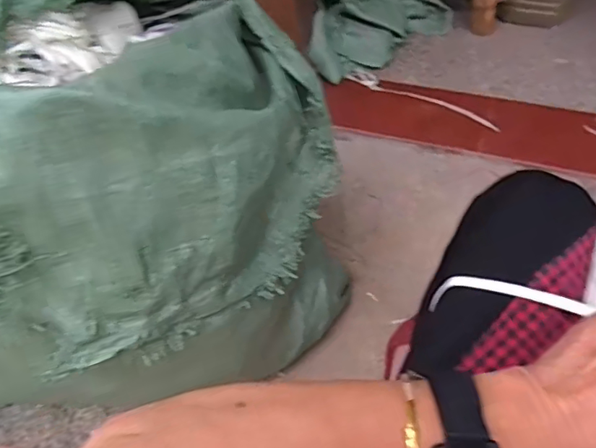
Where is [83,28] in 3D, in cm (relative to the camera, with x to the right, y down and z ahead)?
(-26.3, -24.0, 66.9)

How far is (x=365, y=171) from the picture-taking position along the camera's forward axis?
3.467ft

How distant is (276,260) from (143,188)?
22.8 centimetres

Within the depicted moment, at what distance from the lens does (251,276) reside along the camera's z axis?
66.7 centimetres

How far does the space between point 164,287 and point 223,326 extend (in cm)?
12.6

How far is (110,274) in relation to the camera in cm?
53.8

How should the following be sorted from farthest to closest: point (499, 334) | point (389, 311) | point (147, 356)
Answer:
point (389, 311) > point (147, 356) > point (499, 334)

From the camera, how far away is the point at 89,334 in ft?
1.847

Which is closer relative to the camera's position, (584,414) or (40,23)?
(584,414)

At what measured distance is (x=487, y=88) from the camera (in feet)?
3.842

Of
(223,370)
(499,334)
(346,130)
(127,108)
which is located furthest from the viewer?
(346,130)

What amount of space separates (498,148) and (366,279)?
396 mm

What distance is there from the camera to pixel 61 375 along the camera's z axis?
1.874 ft

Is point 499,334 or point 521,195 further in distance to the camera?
point 521,195

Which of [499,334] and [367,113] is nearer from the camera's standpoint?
[499,334]

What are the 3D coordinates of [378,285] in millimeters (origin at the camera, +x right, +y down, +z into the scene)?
(141, 106, 907)

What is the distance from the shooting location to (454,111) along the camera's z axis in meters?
1.098

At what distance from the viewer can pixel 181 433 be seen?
9.95 inches

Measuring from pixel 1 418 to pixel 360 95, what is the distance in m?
0.910

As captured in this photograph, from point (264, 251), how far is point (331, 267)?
180 millimetres

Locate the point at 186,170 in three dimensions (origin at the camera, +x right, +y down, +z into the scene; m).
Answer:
(-0.106, -0.050, 0.514)

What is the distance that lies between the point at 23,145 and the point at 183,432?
31.2cm

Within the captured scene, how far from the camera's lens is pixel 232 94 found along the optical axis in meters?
0.553
